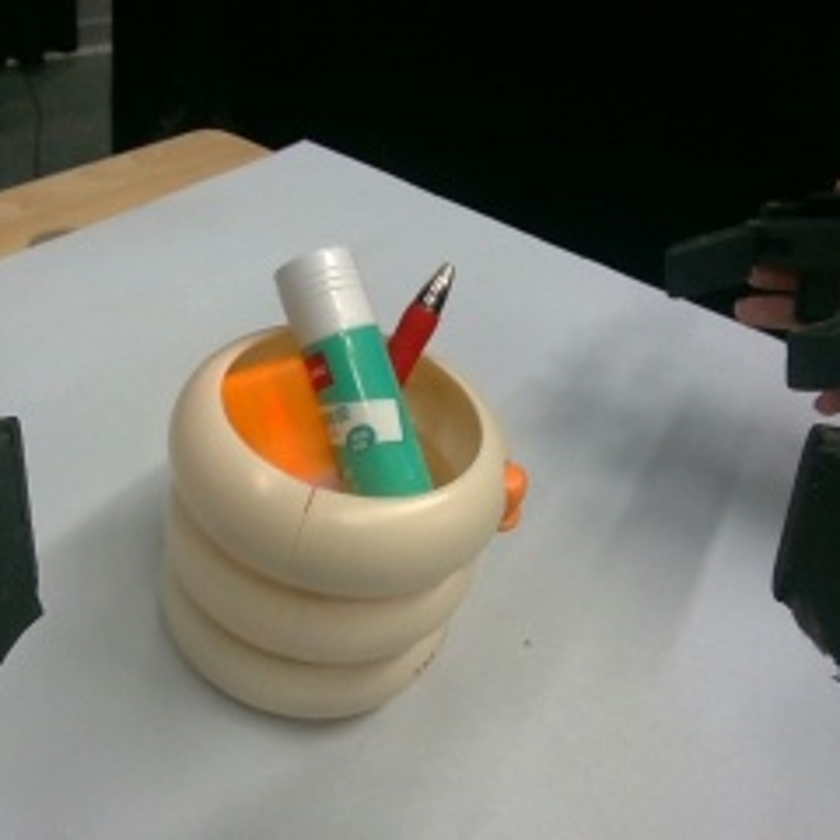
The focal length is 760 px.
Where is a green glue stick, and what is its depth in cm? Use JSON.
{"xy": [320, 285], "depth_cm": 21.9}
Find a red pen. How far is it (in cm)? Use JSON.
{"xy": [421, 313], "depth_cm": 23.7}
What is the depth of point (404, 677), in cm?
24.7
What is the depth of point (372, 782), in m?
0.240
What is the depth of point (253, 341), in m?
0.241
